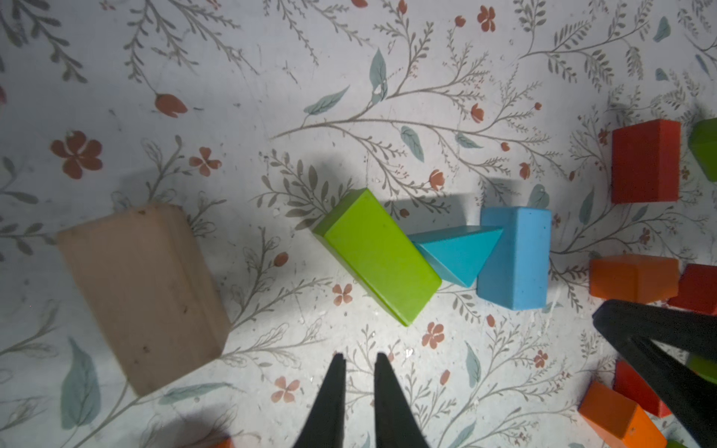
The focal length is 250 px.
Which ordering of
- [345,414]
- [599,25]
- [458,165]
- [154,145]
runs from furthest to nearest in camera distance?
1. [599,25]
2. [458,165]
3. [345,414]
4. [154,145]

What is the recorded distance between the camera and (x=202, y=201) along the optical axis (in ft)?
0.38

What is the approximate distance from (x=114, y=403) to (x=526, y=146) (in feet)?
0.88

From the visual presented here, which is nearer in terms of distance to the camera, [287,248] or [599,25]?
[287,248]

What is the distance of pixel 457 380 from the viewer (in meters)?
0.17

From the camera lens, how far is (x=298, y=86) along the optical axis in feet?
0.42

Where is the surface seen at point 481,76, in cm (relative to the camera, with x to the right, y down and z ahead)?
(8.2, -9.2, 16.6)

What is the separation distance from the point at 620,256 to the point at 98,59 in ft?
1.19

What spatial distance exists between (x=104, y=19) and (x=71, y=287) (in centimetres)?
10.2

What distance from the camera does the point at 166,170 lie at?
0.360 feet

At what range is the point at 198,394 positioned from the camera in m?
0.12

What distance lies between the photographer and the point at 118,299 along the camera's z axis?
84 millimetres

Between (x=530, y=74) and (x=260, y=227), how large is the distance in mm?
209

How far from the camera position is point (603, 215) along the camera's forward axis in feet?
0.70

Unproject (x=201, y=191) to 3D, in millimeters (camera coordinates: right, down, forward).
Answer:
(-71, -14, 114)

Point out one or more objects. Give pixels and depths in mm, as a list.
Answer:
- teal wedge (458, 251): 129 mm
- green brick (378, 255): 114 mm
- blue brick (516, 258): 143 mm

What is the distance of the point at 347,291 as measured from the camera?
13.9 centimetres

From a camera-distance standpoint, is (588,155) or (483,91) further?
(588,155)
